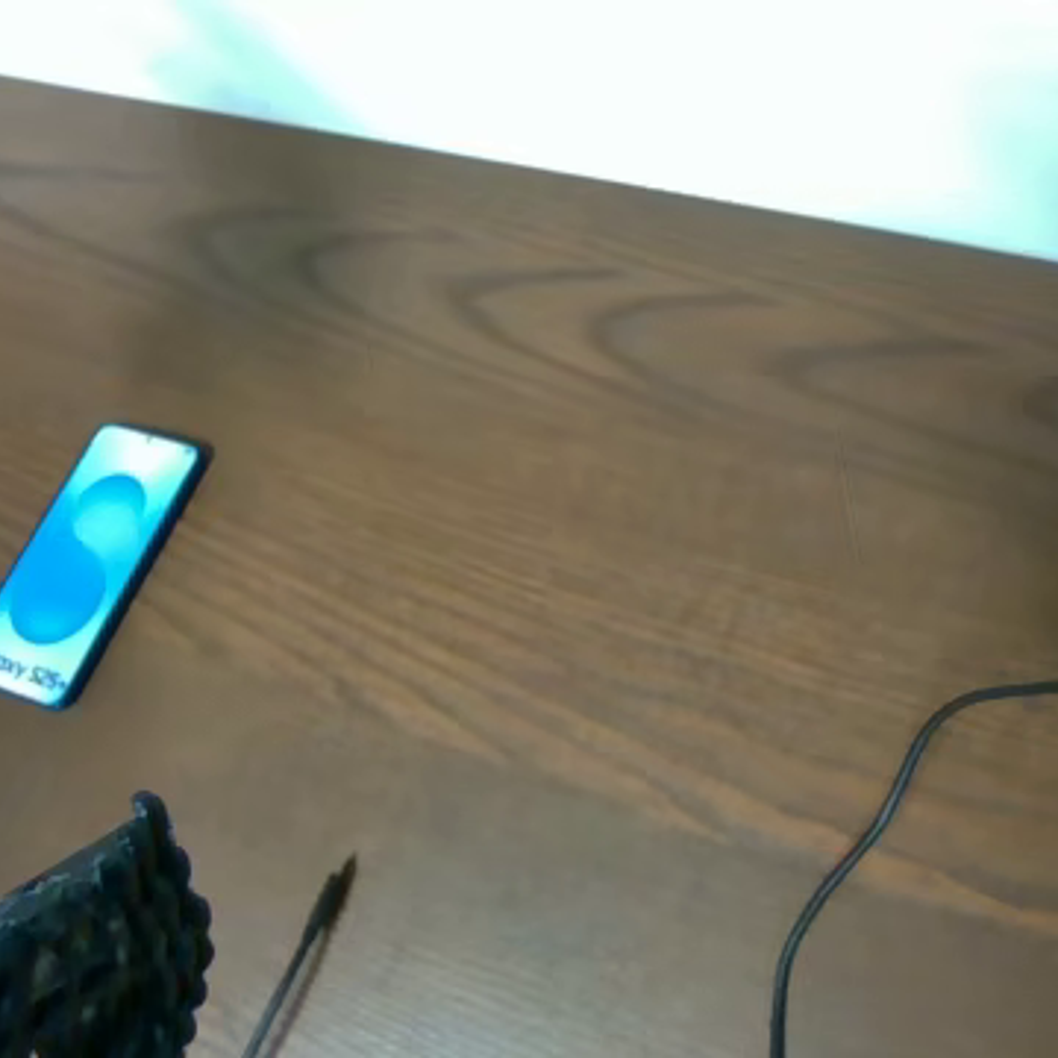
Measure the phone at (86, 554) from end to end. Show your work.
Physical size ≈ 15.6 cm
Opposite edges: (10, 690), (156, 432)
Size in pixels = √((156 − 10)² + (690 − 432)²) = 296 px
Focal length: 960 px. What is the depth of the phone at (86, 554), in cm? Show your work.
Distance = focal length × physical size / size in pixels = 960 × 15.6 / 296 = 50.6 cm
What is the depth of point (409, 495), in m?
0.515
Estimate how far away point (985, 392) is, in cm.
49.6
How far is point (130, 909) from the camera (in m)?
0.085
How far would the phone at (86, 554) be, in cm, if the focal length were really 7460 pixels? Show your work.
Distance = focal length × physical size / size in pixels = 7460 × 15.6 / 296 = 393.2 cm
